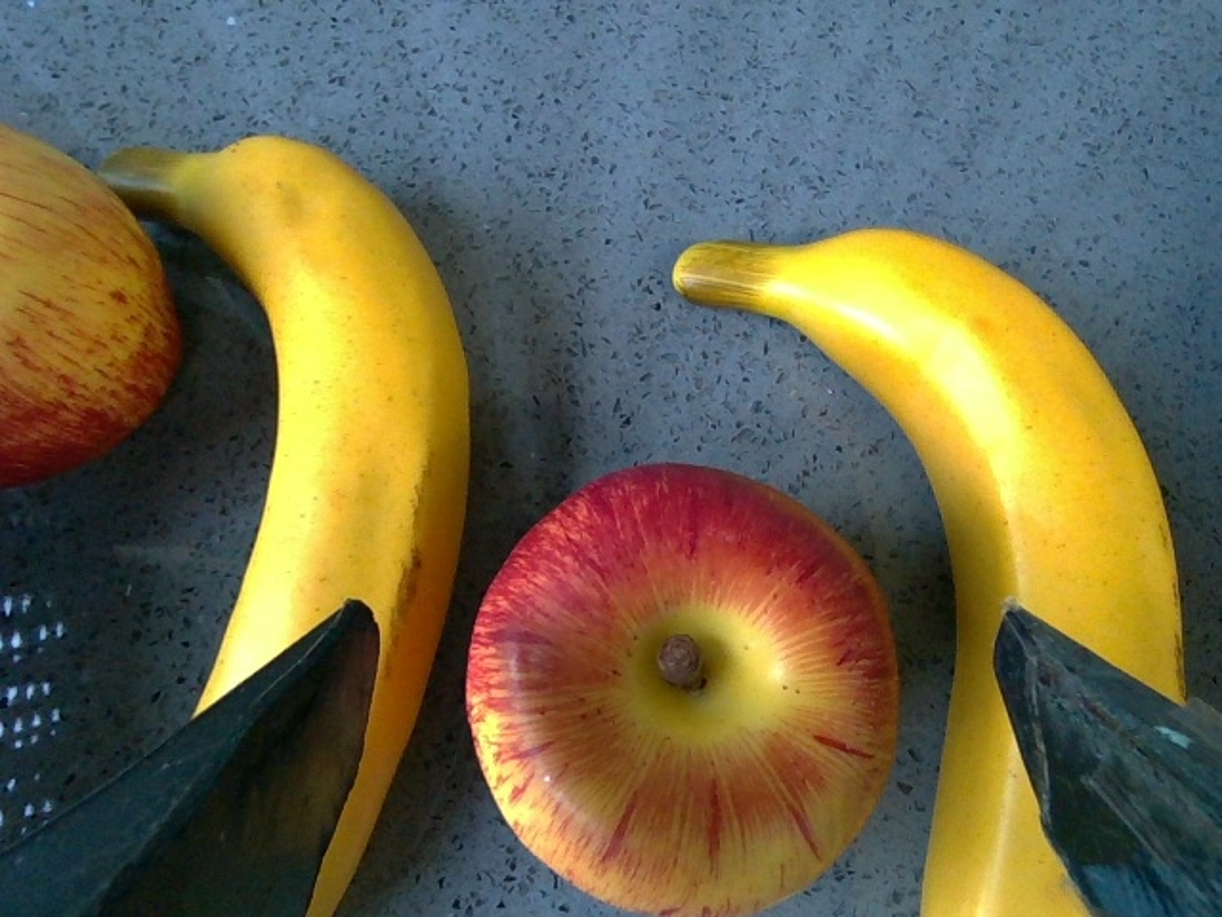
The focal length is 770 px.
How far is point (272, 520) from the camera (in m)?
0.140
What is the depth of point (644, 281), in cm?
19.6
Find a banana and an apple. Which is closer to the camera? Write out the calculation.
Banana: at (1012, 415), depth ≈ 15.1 cm
Apple: at (684, 679), depth ≈ 11.2 cm
Comparison: 11.2 < 15.1
Closer: apple
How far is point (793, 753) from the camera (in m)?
0.107
